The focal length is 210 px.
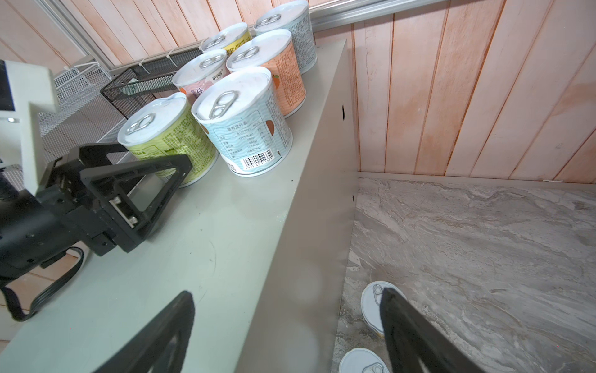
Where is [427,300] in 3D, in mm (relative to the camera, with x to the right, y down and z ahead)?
(265, 202, 381)

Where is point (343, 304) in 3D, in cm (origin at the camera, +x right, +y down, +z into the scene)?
(12.2, 22.8, 41.9)

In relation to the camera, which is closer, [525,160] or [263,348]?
[263,348]

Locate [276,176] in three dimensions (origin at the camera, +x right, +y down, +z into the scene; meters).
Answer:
(-0.006, -0.006, 0.189)

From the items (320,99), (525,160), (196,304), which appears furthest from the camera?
(525,160)

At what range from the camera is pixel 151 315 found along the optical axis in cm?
14.8

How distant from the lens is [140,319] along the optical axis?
0.490 feet

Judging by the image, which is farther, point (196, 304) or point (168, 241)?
point (168, 241)

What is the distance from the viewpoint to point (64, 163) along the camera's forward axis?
0.605 ft

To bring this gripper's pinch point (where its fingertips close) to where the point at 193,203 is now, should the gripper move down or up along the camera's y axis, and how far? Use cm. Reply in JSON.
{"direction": "up", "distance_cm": 3.2}

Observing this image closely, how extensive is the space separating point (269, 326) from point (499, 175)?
0.623 metres

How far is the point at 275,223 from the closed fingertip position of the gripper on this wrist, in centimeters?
6.9

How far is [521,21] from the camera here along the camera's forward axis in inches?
11.99

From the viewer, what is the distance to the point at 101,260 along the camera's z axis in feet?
0.643

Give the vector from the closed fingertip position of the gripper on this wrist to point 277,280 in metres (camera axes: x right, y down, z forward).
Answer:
(-0.003, 0.016, 0.057)

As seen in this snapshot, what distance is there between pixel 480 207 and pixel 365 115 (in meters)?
0.305

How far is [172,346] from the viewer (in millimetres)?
78

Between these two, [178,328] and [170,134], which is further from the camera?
[170,134]

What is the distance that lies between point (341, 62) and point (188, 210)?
0.879ft

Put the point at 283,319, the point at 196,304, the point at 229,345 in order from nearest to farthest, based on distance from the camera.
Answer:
the point at 229,345 → the point at 196,304 → the point at 283,319

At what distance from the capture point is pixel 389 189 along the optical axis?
1.761 ft

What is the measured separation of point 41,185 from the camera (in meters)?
0.153

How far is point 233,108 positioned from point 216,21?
41.8 centimetres

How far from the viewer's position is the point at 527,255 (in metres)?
0.375

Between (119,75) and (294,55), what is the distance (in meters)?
0.584

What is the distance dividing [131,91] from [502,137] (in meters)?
0.832

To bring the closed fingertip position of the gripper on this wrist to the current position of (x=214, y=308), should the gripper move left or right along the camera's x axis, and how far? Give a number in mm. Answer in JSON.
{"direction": "left", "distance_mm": 44}
